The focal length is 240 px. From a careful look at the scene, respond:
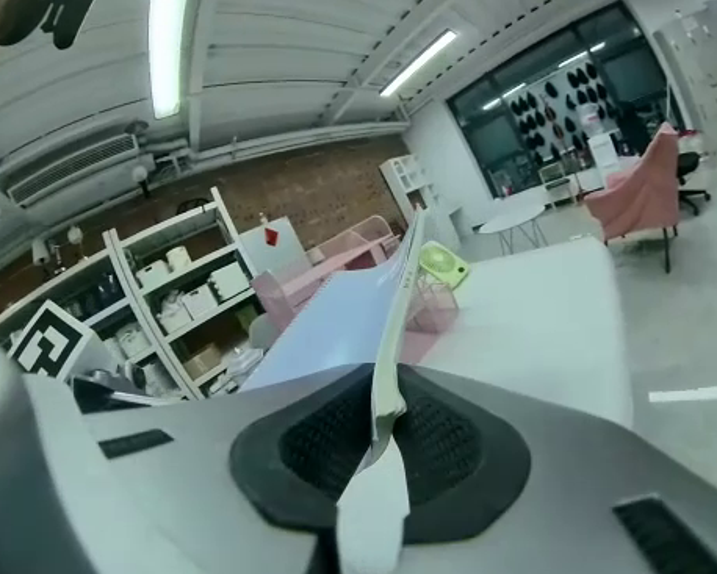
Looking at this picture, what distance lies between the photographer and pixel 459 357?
0.399m

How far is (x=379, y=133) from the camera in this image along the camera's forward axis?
3877mm

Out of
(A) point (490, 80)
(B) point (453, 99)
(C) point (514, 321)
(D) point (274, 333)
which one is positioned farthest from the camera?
(B) point (453, 99)

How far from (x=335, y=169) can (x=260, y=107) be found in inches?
57.86

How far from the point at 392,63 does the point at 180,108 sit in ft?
8.725

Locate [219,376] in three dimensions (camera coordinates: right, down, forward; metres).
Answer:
(-1.202, 0.797, 1.909)

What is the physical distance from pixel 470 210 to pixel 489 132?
1.530 m

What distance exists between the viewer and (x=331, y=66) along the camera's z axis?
2024mm

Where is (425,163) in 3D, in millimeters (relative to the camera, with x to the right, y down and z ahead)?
(1341, -2515, 4254)

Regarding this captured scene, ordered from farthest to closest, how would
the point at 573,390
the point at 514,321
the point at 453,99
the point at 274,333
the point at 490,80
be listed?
the point at 453,99
the point at 490,80
the point at 274,333
the point at 514,321
the point at 573,390

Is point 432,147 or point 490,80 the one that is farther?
point 432,147

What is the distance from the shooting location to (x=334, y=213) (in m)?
3.350

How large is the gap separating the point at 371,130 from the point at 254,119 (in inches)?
79.19

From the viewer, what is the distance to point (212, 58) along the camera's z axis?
1.267m

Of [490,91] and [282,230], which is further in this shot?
[490,91]

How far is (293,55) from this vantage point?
5.393ft

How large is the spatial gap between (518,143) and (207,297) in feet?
16.009

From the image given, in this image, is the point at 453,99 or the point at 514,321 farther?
the point at 453,99

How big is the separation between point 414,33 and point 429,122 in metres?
2.394

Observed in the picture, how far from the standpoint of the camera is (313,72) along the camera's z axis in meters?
2.039

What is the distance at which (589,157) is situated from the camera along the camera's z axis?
2270 millimetres

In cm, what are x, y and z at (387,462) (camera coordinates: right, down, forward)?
(3.2, 22.7, 27.3)

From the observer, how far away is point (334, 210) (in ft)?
11.003
